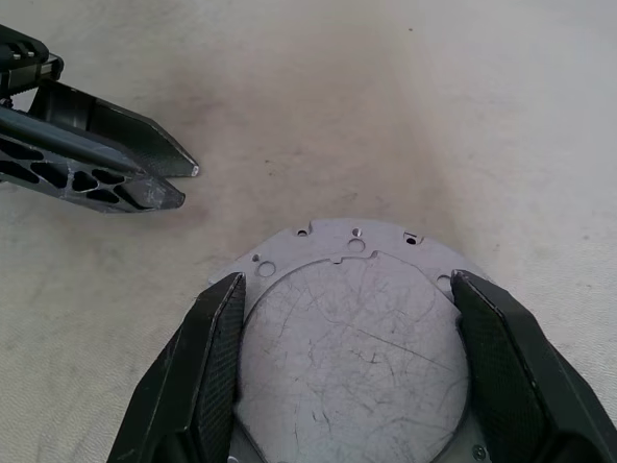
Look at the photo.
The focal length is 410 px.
* **point [594, 203] z-depth:** 0.158m
* **point [90, 441] z-depth:** 0.115m
* **point [101, 416] z-depth:** 0.119m
* **point [562, 249] z-depth:** 0.147m
* **point [567, 172] z-depth:** 0.170m
